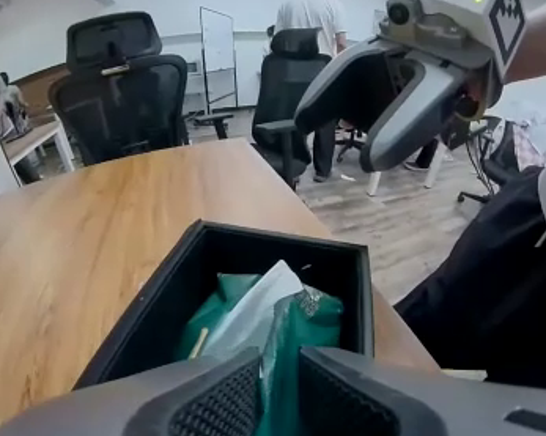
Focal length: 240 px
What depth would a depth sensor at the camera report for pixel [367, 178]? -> Roughly 2.12 m from the viewpoint.
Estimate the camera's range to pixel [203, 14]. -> Depth: 2.56 m.
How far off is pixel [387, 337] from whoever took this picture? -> The depth is 0.19 m.
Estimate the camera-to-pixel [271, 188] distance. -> I'd estimate 0.41 m.
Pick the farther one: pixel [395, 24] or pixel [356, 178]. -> Pixel [356, 178] is the more distant one.
